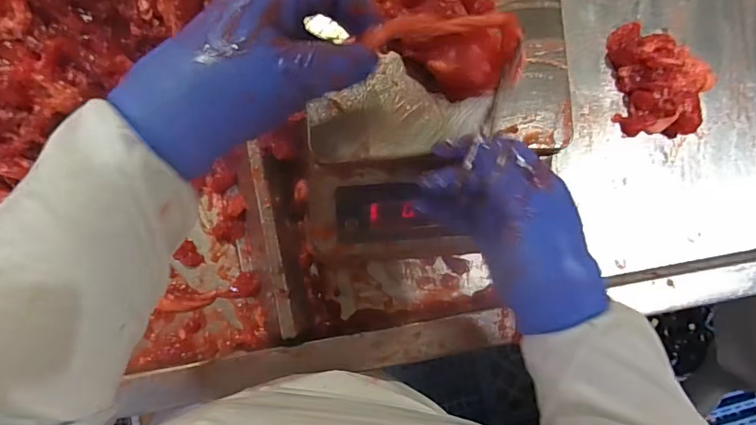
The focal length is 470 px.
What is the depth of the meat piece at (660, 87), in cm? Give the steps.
Edges: (634, 21), (634, 137)
True span ≈ 12.9 cm
Span in pixels = 137 - 21 = 116 px
Depth = focal length × true span / span in pixels = 470 × 12.9 / 116 = 52.3 cm
